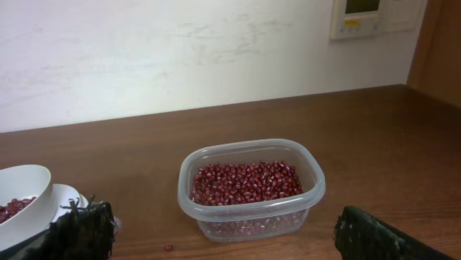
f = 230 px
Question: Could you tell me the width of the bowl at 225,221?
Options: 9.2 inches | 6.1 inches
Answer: 6.1 inches

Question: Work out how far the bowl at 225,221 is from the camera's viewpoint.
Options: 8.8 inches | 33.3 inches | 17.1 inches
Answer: 8.8 inches

